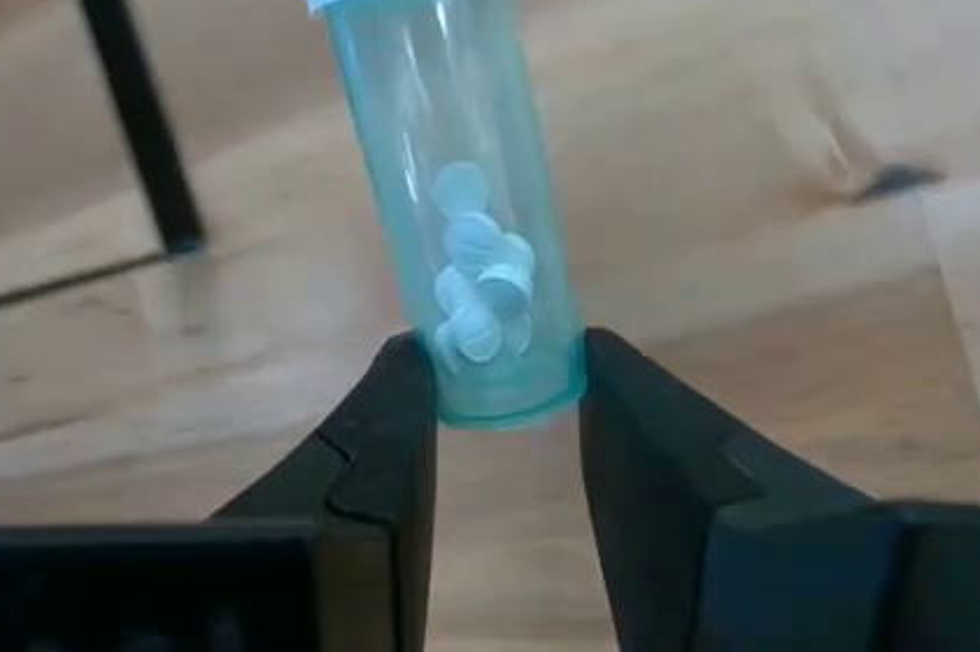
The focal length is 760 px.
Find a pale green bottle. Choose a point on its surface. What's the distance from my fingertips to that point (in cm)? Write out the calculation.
Where the fingertips would meet: pixel (508, 364), depth ≈ 10.9 cm
Pale green bottle: pixel (443, 166), depth ≈ 9.2 cm
Ahead = object depth − fingertip depth = 9.2 − 10.9 = -1.7 cm
Right of the fingertips ≈ -1.0 cm
Down from the fingertips ≈ -2.7 cm
Distance = √(ahead² + right² + down²) = √((-1.7)² + (-1.0)² + (-2.7)²) = 3.3 cm
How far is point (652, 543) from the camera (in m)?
0.070
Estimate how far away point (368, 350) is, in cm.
15.2
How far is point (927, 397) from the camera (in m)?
0.119
